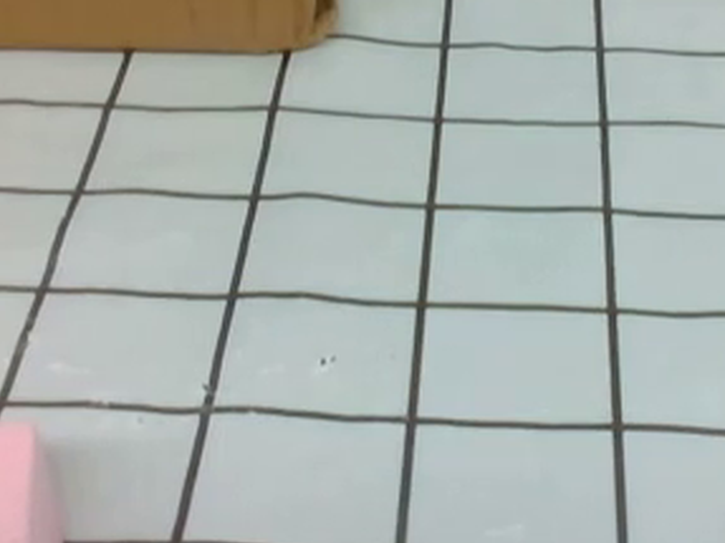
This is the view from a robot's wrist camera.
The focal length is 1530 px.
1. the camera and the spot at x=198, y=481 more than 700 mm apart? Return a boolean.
false
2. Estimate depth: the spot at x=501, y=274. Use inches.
16.2 in
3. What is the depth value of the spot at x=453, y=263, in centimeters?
41.4 cm
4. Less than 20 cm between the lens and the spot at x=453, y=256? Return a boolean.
false
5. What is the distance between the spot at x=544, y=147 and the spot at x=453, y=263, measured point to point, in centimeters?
6.0 cm
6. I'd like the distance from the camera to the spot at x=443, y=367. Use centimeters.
38.5 cm
